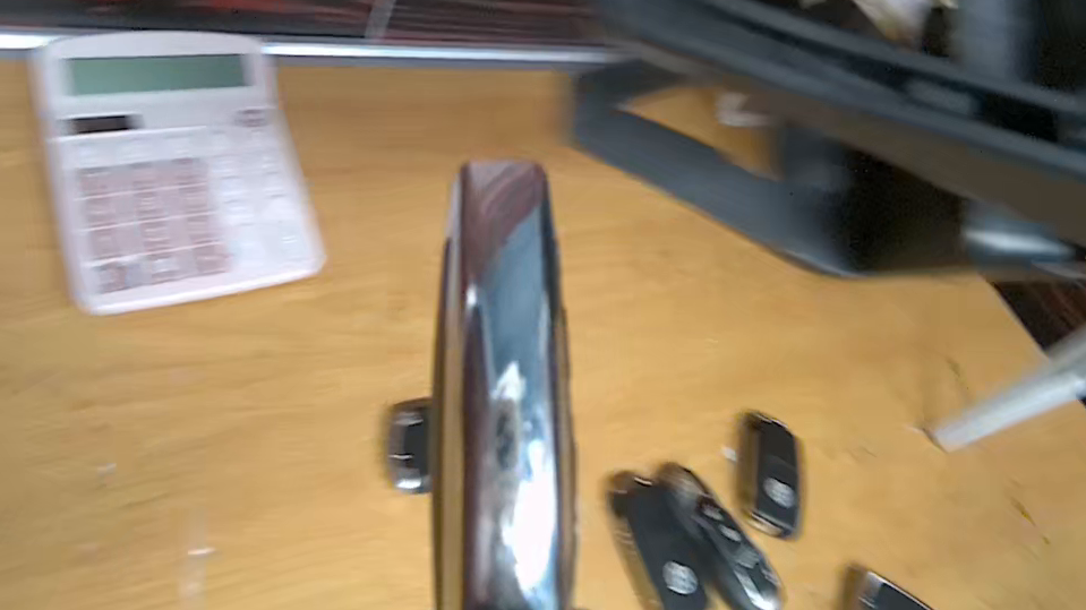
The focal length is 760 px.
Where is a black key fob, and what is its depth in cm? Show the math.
Position in the image: (766, 443)
Opposite edges: (771, 419), (771, 533)
Size in pixels = 533 - 419 = 114 px
True size ≈ 6.2 cm
Depth = focal length * true size / size in pixels = 760 * 6.2 / 114 = 41.3 cm
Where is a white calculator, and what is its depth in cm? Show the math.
Position in the image: (177, 173)
Opposite edges: (151, 32), (202, 298)
Size in pixels = sqrt((202 - 151)^2 + (298 - 32)^2) = 271 px
True size ≈ 15.2 cm
Depth = focal length * true size / size in pixels = 760 * 15.2 / 271 = 42.6 cm
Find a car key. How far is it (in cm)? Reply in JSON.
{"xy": [735, 565], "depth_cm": 38.4}
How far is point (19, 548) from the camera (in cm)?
30.1
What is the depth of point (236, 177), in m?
0.416
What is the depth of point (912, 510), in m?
0.479
